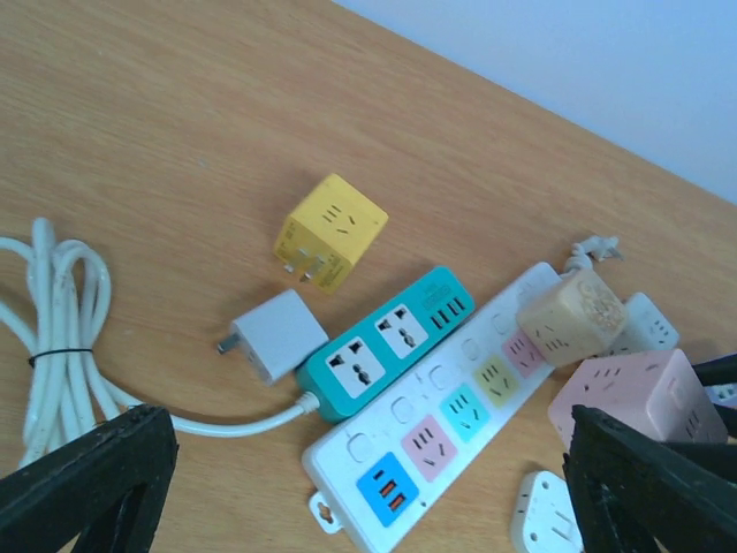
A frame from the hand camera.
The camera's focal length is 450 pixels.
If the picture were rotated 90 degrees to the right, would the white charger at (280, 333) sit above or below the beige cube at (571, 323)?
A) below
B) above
B) above
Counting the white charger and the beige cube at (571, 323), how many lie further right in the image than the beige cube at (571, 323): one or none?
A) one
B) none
B) none
